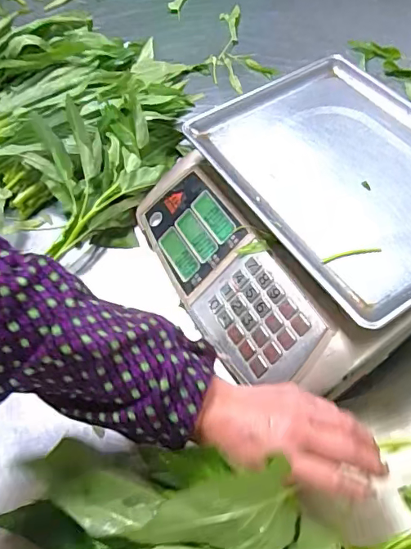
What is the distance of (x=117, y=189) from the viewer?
0.61m

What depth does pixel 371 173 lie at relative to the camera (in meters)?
0.49

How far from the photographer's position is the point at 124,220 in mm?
633

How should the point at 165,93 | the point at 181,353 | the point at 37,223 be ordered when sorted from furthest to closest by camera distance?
the point at 165,93 → the point at 37,223 → the point at 181,353

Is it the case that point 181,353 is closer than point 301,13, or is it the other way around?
point 181,353

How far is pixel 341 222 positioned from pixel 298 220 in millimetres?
44

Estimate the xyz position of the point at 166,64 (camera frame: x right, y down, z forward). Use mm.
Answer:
(-65, -359, 796)

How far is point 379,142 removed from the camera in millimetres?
511

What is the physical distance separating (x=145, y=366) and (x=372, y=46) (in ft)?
2.28

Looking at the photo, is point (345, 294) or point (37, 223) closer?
point (345, 294)

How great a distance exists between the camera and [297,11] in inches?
35.01

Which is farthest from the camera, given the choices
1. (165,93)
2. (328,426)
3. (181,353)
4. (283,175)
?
(165,93)

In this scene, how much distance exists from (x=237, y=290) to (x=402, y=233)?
0.18 metres

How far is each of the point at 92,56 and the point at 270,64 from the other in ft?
0.97

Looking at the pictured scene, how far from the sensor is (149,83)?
2.483 ft

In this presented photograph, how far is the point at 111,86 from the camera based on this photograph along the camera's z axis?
2.354 feet

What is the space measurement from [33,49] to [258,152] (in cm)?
39.7

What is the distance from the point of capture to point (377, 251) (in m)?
0.43

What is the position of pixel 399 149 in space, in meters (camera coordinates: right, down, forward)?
(0.218, -0.140, 0.499)

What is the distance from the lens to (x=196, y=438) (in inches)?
14.78

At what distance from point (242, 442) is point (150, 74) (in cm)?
62.1

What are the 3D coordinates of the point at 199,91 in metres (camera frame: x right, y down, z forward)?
(-0.008, -0.305, 0.772)

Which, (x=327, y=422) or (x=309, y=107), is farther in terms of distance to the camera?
(x=309, y=107)
